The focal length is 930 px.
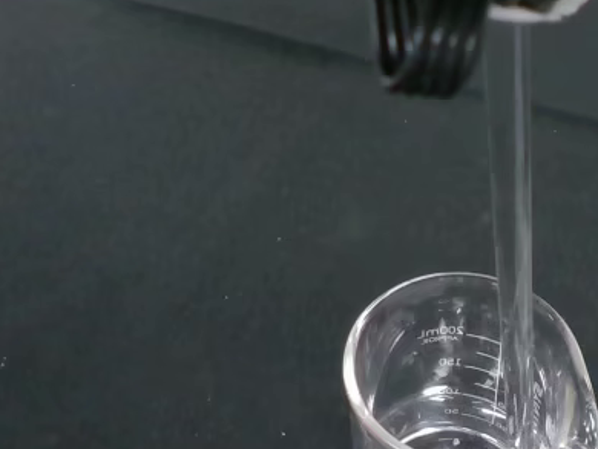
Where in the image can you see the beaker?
(469, 419)

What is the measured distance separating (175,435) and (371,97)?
0.727 ft

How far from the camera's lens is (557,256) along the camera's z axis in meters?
0.418

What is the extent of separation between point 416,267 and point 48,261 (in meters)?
0.169

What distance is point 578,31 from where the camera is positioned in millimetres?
535

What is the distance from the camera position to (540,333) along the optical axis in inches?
11.10

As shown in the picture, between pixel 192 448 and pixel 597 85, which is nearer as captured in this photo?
pixel 192 448

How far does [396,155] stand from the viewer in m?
0.473

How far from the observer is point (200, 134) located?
1.628ft

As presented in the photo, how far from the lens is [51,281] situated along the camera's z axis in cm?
43.2

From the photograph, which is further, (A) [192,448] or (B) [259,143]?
(B) [259,143]

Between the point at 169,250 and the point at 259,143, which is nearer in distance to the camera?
the point at 169,250

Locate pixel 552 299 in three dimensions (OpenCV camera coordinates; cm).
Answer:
(10.9, 3.3, 40.2)

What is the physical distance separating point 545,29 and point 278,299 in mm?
246

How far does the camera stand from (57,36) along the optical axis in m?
0.570

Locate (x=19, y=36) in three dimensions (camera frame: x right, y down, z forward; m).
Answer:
(-0.169, -0.115, 0.573)

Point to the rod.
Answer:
[514, 221]

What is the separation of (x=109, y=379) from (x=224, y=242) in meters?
0.084

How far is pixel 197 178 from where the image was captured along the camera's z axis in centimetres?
47.2
